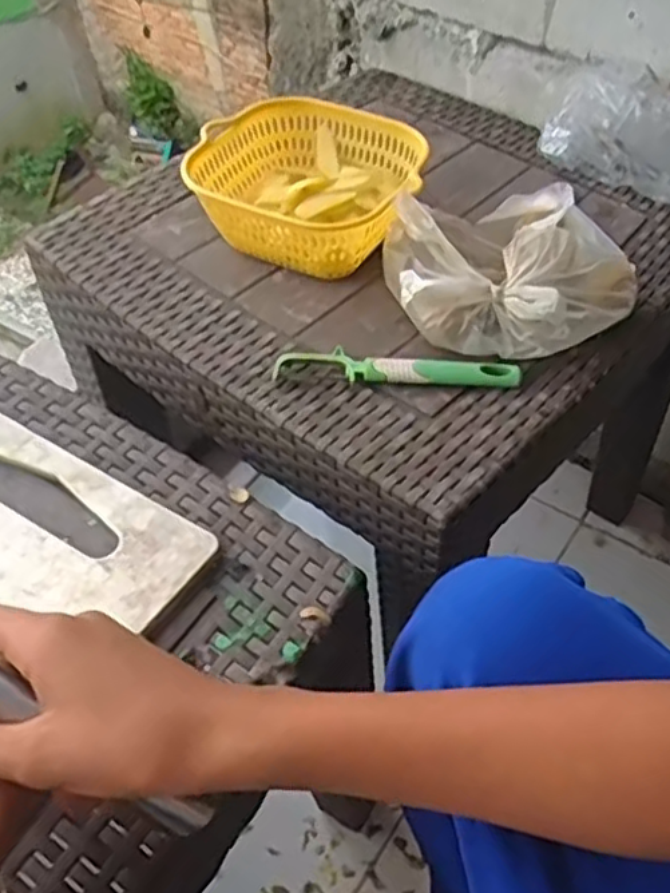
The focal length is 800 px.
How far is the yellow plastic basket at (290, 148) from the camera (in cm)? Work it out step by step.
Edges: (178, 168), (424, 168)
True span ≈ 20.2 cm
Span in pixels = 424 - 178 = 246 px
Depth = focal length * true span / span in pixels = 800 * 20.2 / 246 = 65.7 cm
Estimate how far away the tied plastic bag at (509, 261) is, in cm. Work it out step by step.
Edges: (383, 270), (635, 270)
True span ≈ 18.8 cm
Span in pixels = 635 - 383 = 252 px
Depth = focal length * true span / span in pixels = 800 * 18.8 / 252 = 59.7 cm
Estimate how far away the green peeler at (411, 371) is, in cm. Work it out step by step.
Edges: (275, 362), (522, 373)
True span ≈ 17.6 cm
Span in pixels = sqrt((522 - 275)^2 + (373 - 362)^2) = 247 px
Depth = focal length * true span / span in pixels = 800 * 17.6 / 247 = 57.0 cm
